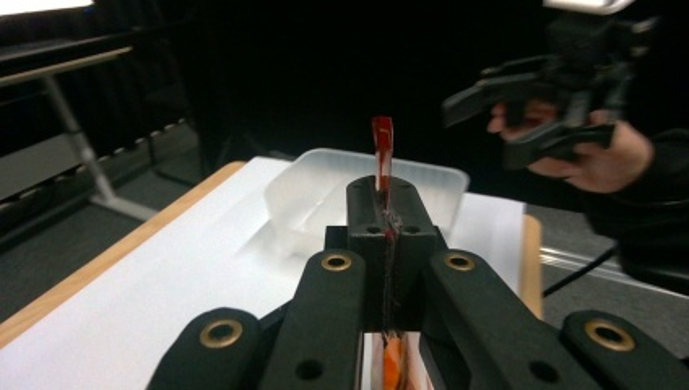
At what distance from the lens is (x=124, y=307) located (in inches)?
16.46

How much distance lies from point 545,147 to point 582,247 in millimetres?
1374

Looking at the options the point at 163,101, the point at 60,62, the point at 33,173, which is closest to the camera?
the point at 60,62

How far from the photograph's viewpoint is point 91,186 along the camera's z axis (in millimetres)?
1945

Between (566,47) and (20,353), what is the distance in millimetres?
604

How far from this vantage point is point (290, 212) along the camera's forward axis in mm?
490

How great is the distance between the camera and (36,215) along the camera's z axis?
174.6cm

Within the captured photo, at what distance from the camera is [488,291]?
0.209 feet

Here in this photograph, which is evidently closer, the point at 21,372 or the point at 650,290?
the point at 21,372

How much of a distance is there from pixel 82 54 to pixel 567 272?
5.740 feet

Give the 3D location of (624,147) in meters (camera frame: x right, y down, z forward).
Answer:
(0.241, -0.042, 0.301)

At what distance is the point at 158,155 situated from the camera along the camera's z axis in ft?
7.324

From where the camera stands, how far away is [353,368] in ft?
0.161

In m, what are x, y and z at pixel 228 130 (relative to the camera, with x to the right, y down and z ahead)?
(-0.528, -0.293, 1.599)

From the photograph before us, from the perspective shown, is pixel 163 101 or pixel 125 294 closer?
pixel 125 294

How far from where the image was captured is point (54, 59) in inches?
38.89

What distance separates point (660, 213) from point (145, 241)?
0.640 meters
